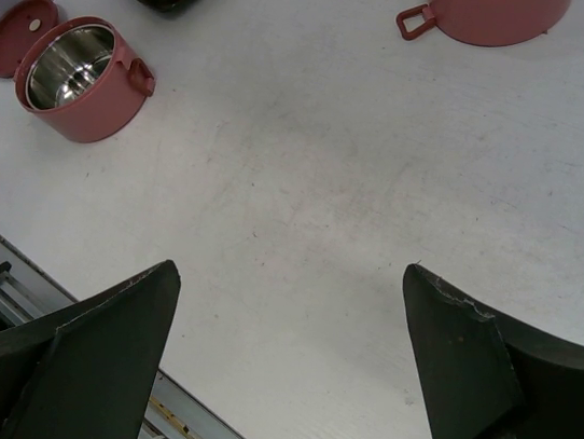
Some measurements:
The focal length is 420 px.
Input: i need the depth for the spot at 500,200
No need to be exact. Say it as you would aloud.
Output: thirty-seven centimetres
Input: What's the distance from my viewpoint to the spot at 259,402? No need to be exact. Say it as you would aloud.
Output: thirty-six centimetres
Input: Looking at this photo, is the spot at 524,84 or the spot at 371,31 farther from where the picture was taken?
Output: the spot at 371,31
